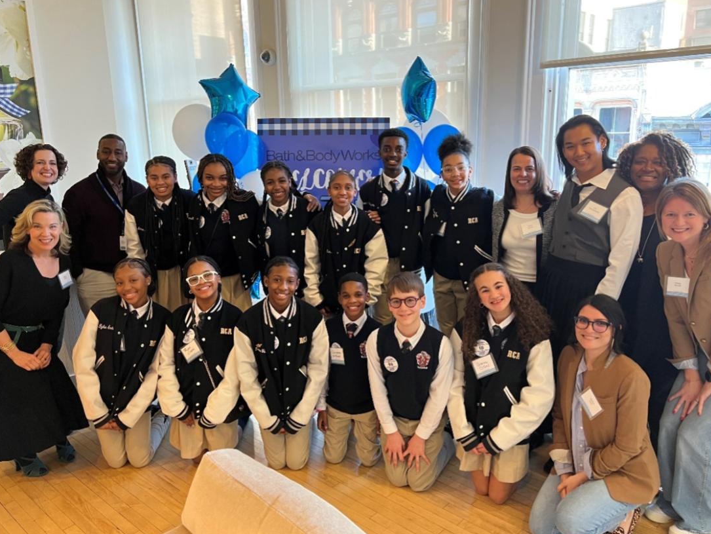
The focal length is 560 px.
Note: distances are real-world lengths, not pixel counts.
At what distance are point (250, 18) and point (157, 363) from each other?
2.96 metres

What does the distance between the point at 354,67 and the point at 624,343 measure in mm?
2673

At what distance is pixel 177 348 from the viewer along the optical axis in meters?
2.81

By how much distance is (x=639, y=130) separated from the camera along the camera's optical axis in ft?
9.87

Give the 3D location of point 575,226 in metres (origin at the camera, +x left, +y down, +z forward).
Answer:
(-0.99, -0.18, 2.54)

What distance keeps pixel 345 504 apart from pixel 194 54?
3.89 m

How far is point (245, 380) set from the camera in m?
2.72

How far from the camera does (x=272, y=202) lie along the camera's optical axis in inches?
122

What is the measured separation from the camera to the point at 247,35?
176 inches

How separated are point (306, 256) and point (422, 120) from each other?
1119mm

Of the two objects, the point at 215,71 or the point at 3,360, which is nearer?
the point at 3,360

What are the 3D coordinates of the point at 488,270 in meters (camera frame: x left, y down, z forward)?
(-0.58, 0.01, 2.43)

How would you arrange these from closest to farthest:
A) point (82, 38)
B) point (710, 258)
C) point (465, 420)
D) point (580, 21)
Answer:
point (710, 258)
point (465, 420)
point (580, 21)
point (82, 38)

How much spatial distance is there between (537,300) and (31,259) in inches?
95.1

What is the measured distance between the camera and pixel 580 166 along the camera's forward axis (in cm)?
255

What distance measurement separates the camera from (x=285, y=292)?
2.67 meters

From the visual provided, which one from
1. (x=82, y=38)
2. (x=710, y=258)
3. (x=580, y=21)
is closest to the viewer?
(x=710, y=258)

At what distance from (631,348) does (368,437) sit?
1.28m

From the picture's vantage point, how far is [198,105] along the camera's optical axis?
391 centimetres

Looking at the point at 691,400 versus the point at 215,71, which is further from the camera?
the point at 215,71

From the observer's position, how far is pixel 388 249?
311 cm

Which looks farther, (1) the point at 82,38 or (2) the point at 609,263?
(1) the point at 82,38

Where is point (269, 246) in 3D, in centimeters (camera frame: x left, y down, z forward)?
(49, -12, 315)
